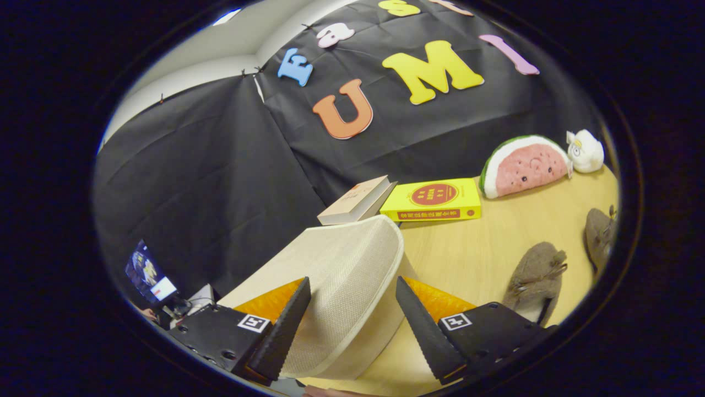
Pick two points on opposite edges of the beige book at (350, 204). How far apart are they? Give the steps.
Real size ≈ 27.1 cm
Opposite edges: (317, 217), (391, 190)
Size in the image = √((391 − 317)² + (217 − 190)²) = 79 px
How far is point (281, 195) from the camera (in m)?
0.990
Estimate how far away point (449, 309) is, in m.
0.080
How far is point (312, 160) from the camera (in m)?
1.029
